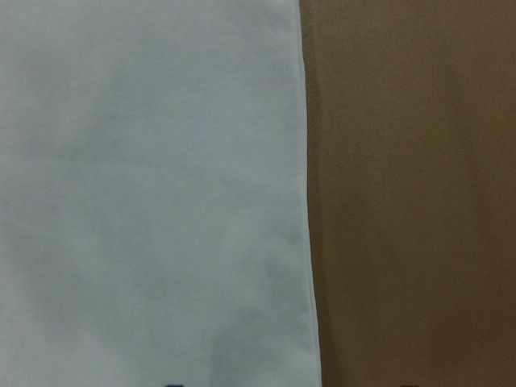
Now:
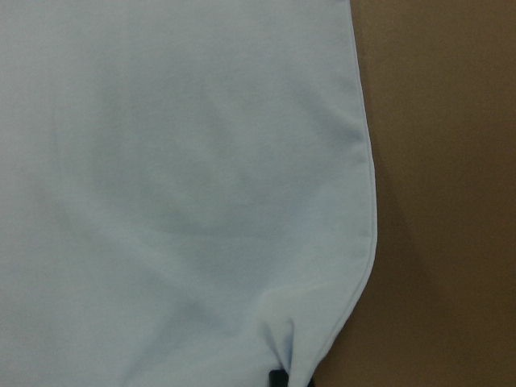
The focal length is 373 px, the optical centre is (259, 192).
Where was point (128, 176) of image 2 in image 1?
out of view
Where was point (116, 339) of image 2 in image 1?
out of view
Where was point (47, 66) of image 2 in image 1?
out of view
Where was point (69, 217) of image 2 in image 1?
out of view
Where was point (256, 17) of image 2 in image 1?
out of view
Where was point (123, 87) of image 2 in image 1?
out of view
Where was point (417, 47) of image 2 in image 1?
out of view
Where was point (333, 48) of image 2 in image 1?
out of view
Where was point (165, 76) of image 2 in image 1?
out of view
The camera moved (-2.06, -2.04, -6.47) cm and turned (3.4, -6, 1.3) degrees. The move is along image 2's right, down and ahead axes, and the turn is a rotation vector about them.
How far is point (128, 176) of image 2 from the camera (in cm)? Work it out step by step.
Same point in image 1: out of view, so can't triangulate
Depth ~ 23.5 cm
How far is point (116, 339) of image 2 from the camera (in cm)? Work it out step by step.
Same point in image 1: out of view, so can't triangulate
Depth ~ 22.6 cm
